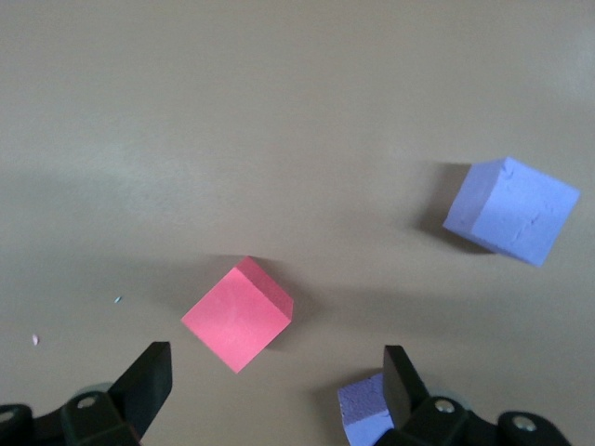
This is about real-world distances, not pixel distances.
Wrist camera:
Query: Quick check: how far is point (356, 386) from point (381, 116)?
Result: about 24.4 cm
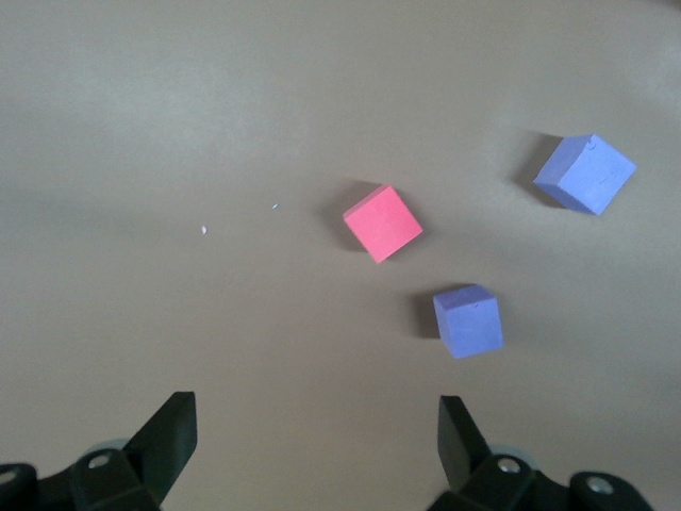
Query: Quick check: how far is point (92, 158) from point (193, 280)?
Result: about 18.0 cm
